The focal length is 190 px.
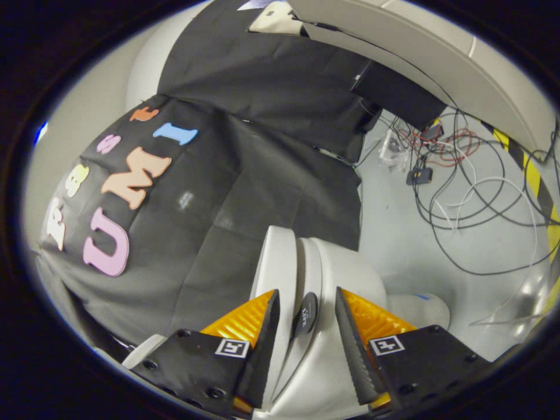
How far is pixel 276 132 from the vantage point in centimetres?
110.1

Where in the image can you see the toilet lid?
[280, 262]

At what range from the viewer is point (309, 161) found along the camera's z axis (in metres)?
1.047

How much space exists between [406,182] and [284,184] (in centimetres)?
55.4

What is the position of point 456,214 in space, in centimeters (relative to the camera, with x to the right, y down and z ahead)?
(42.8, 0.8, 32.1)

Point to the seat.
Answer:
[314,274]

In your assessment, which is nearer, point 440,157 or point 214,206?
point 440,157

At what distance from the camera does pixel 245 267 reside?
69.3cm

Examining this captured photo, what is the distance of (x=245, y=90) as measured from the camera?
94.1 centimetres

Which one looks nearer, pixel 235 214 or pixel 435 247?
pixel 435 247

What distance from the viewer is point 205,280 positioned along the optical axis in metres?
0.629

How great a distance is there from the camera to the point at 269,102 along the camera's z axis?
985 mm

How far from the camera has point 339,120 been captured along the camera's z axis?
1.020m

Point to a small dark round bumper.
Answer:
(305, 313)

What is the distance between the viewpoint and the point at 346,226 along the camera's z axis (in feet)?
2.853

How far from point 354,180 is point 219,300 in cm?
100.3

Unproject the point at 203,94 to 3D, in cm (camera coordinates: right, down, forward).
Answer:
(-56.2, -89.1, 99.3)

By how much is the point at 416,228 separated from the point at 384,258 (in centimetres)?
18.4

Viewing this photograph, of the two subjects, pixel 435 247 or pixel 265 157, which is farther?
pixel 265 157

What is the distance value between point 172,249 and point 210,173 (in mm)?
430
